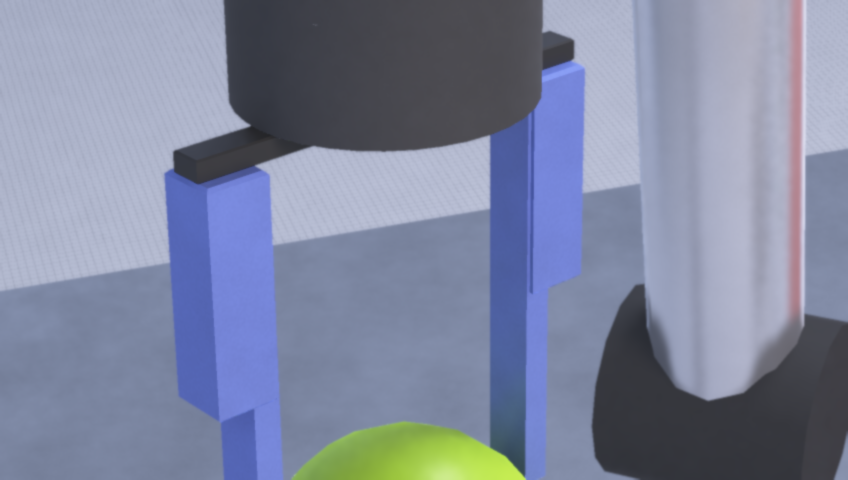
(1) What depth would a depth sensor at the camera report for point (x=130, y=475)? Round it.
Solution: 1.20m
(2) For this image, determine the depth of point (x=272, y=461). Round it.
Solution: 0.55m
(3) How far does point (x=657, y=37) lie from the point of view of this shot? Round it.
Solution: 0.78m
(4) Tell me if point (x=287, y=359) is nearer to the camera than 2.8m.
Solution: Yes
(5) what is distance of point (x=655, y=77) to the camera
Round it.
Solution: 0.79m
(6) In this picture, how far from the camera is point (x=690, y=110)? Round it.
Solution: 0.79m
